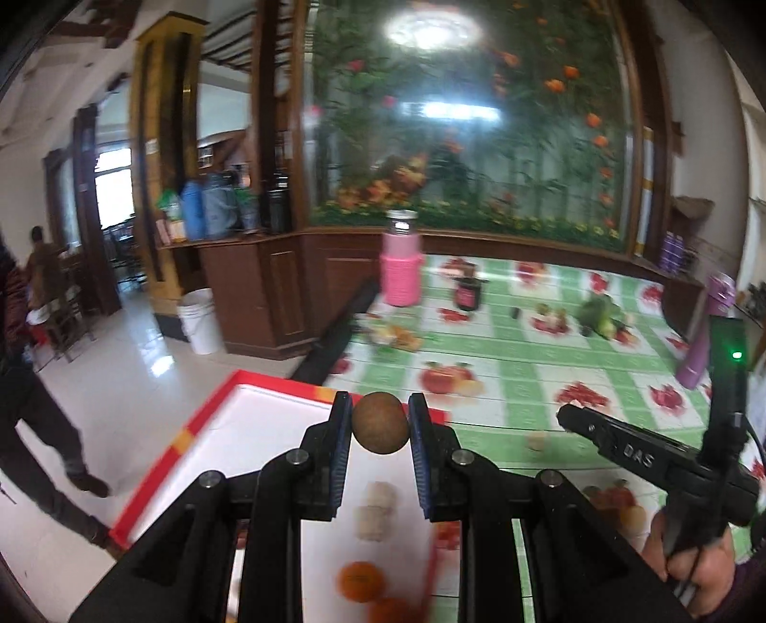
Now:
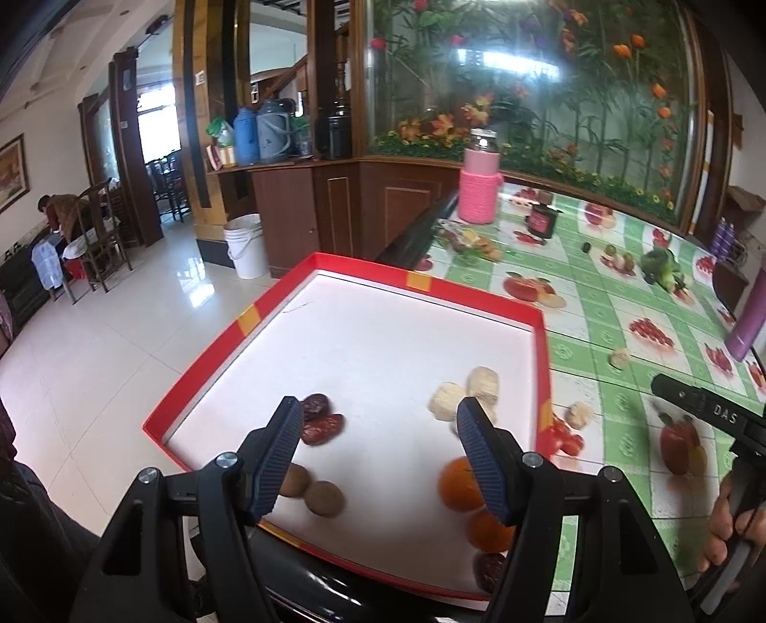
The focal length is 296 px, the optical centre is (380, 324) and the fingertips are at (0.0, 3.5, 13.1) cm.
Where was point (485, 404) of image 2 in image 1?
[375, 519]
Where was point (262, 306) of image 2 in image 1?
[194, 426]
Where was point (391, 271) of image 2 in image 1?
[302, 387]
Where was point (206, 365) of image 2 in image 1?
[151, 483]
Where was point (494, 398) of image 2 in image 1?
[387, 509]
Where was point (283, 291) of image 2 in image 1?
[212, 408]
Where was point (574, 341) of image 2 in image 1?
[488, 430]
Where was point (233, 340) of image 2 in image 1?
[171, 459]
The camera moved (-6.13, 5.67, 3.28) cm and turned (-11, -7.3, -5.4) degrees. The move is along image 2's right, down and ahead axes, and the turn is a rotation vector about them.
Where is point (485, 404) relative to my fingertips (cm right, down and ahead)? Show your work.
Match in image 1: (375, 519)
Lens distortion: too large to triangulate
Estimated depth ~ 19.4 cm
Right of the camera ~ 7.4 cm
Down from the camera ~ 5.7 cm
From the fingertips = (right, down, depth) - fingertips = (7.4, 5.7, 19.4) - (0.0, 3.5, 13.1) = (7.4, 2.2, 6.3) cm
Between the fingers? no
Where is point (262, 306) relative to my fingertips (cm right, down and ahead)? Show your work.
Match in image 1: (194, 426)
Lens distortion: too large to triangulate
Estimated depth ~ 26.4 cm
Right of the camera ~ -11.1 cm
Down from the camera ~ -1.7 cm
From the fingertips = (right, down, depth) - fingertips = (-11.1, -1.7, 26.4) - (0.0, 3.5, 13.1) = (-11.1, -5.2, 13.3) cm
Between the fingers? no
